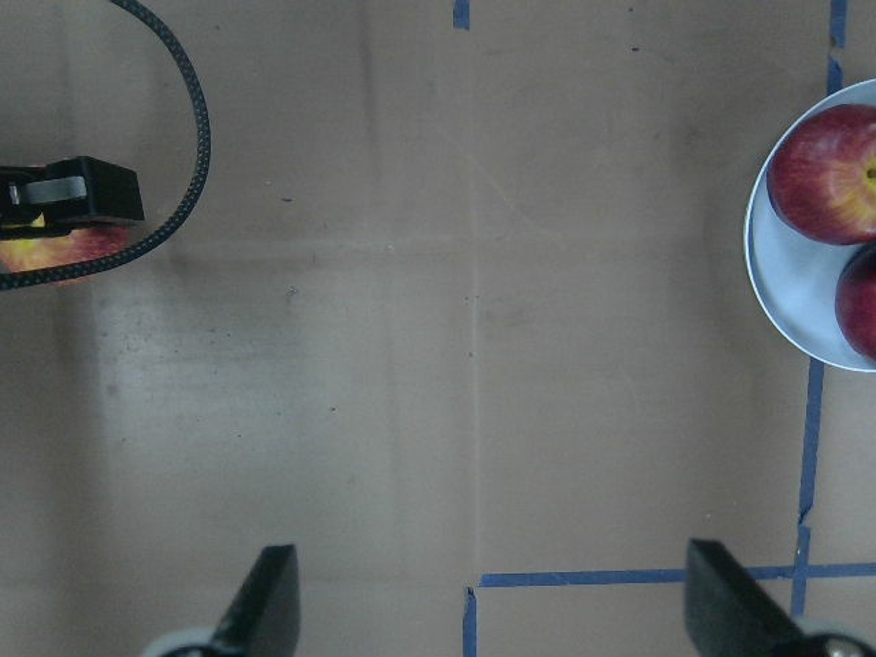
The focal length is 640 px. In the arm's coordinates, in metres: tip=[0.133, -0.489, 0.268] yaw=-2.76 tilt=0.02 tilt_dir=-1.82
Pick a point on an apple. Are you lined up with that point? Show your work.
Apple: pixel (823, 167)
Where the gripper would land: (458, 380)
Offset right in the image ≈ 0.196 m
Offset up in the image ≈ 0.123 m
Image right, in the arm's axes = (cos(yaw), sin(yaw)) = (cos(-2.76), sin(-2.76)) = (-0.928, -0.372)
Image up, in the arm's axes = (-sin(yaw), cos(yaw)) = (0.372, -0.928)
Move = offset right · image right + offset up · image up = 0.196 · (-0.928, -0.372) + 0.123 · (0.372, -0.928) = (-0.136, -0.187) m
Target = tip + move = (0.133, -0.489) + (-0.136, -0.187) = (-0.003, -0.676) m
Distance to move = √((-0.136)² + (-0.187)²) = 0.231 m
Lined up (within 0.02 m)? 0.231 ≥ 0.02, so no
